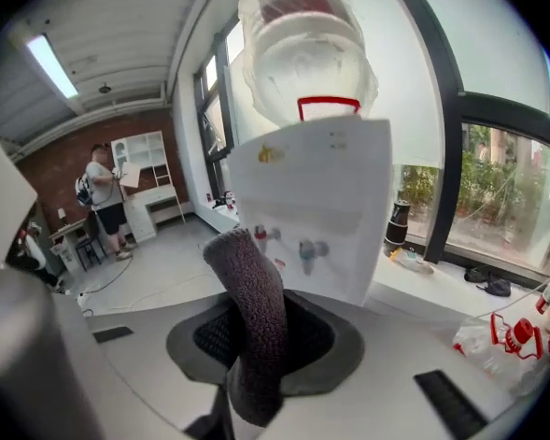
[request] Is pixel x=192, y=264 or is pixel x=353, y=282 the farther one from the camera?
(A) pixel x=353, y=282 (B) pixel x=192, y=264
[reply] (B) pixel x=192, y=264
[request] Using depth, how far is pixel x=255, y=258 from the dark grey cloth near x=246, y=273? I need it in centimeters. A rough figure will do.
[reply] 1 centimetre
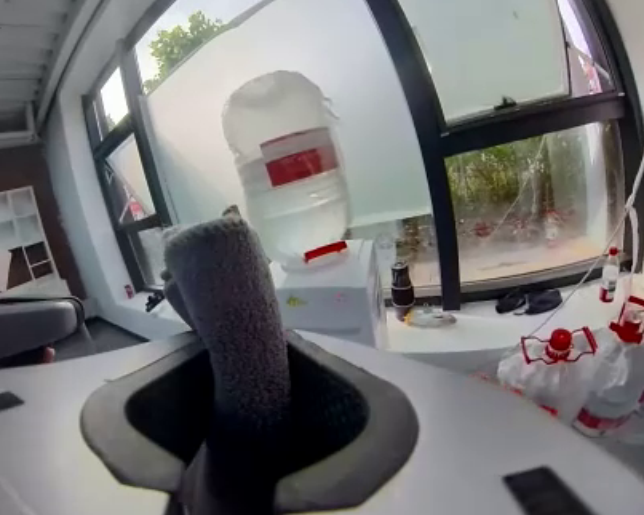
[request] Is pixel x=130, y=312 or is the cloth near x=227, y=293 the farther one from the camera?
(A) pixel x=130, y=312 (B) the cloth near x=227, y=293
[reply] (A) pixel x=130, y=312
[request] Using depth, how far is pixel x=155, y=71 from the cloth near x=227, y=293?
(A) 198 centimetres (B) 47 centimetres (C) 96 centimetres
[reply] (A) 198 centimetres
